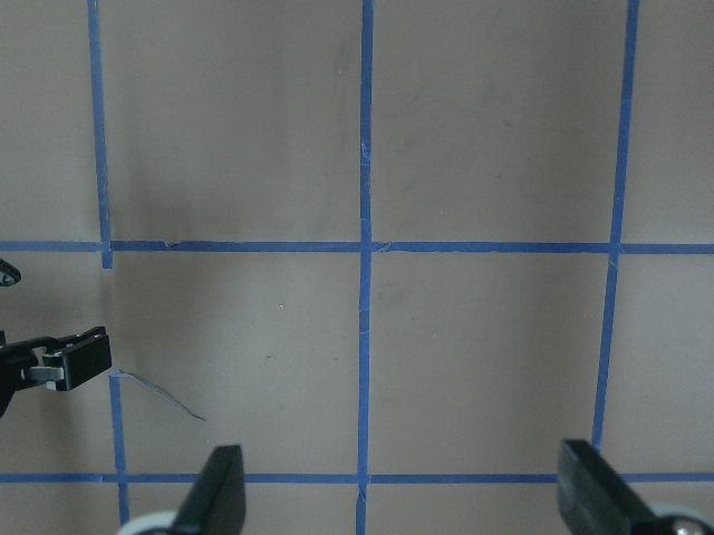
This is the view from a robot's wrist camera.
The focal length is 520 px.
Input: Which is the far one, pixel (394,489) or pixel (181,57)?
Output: Pixel (394,489)
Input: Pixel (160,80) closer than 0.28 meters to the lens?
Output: No
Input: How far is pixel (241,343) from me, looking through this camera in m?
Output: About 0.509 meters
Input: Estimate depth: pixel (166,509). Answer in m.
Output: About 0.536 meters
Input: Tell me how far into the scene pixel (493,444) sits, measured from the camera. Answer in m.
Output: About 0.529 meters
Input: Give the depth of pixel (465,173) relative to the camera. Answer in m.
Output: About 0.484 meters
